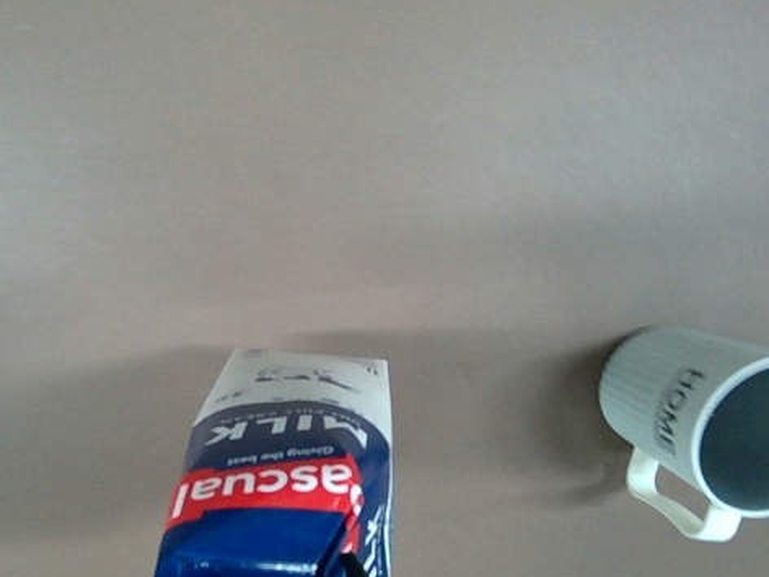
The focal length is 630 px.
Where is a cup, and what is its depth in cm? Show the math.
Pixel: (753, 422)
Opposite edges: (710, 334), (710, 540)
Apparent size = 540 − 334 = 206 px
Physical size ≈ 10.9 cm
Distance from the camera = focal length × physical size ÷ apparent size = 630 × 10.9 ÷ 206 = 33.3 cm
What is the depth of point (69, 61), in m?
0.334
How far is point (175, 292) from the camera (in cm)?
36.6
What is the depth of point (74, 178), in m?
0.348
